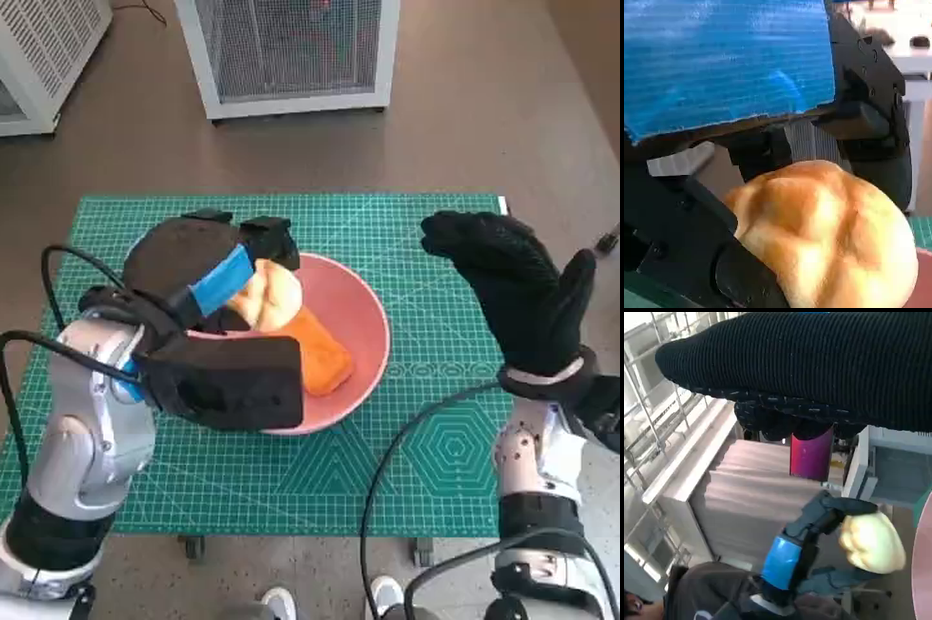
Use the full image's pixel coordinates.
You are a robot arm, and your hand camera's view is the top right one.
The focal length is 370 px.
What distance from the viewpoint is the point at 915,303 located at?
0.757 feet

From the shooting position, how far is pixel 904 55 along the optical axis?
0.98m

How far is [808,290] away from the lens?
103 millimetres

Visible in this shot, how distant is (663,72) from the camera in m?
0.06

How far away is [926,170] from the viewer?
5.747ft

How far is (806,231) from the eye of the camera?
0.349ft
